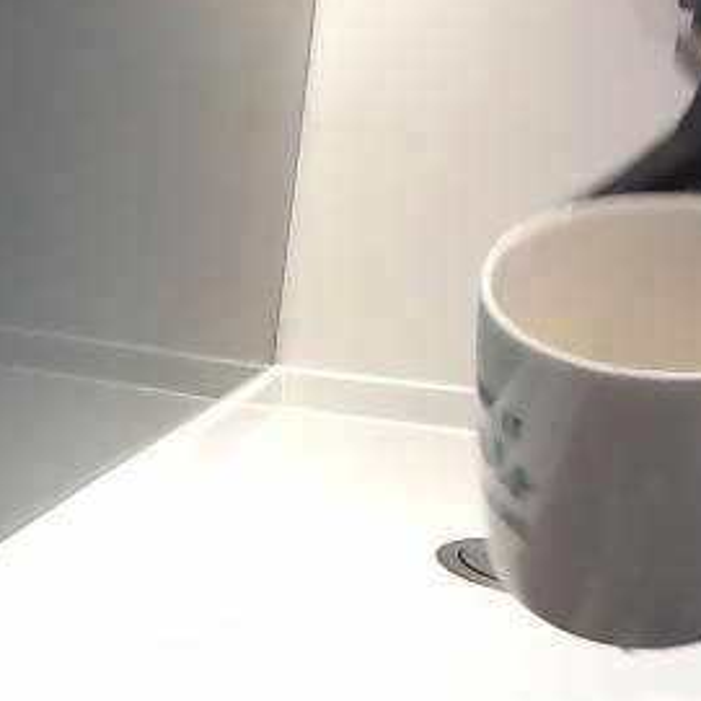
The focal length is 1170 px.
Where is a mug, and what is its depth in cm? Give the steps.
Position in the image: (666, 334)
Edge pixels: (669, 195), (669, 645)
Size in pixels = 645 - 195 = 450 px
Actual size ≈ 12.4 cm
Distance from the camera = focal length · actual size / size in pixels = 1170 · 12.4 / 450 = 32.2 cm
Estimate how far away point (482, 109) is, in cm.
127.4
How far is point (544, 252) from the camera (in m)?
0.333
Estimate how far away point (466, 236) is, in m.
1.309
